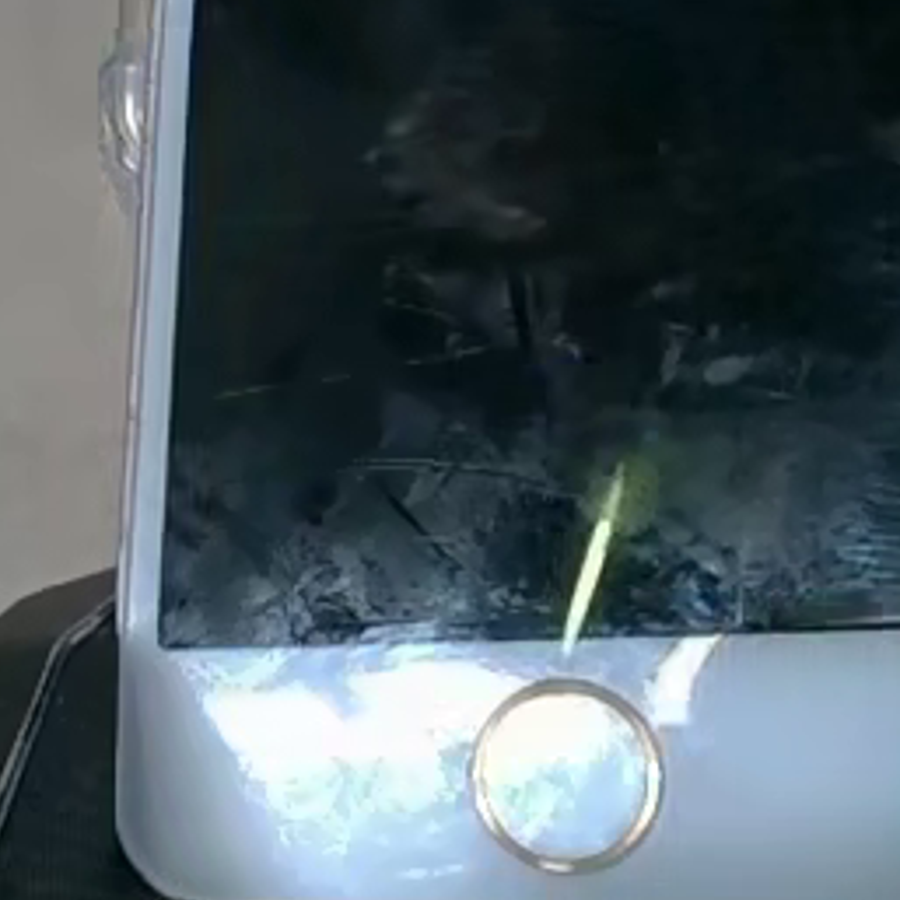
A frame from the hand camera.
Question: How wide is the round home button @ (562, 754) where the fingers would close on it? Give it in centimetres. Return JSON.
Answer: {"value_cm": 1.0}

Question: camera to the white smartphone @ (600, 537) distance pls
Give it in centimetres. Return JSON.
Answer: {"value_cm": 7.9}

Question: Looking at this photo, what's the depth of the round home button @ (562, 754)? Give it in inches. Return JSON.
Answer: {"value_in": 3.0}

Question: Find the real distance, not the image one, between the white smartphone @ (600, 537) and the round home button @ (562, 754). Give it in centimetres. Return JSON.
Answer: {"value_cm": 1.2}

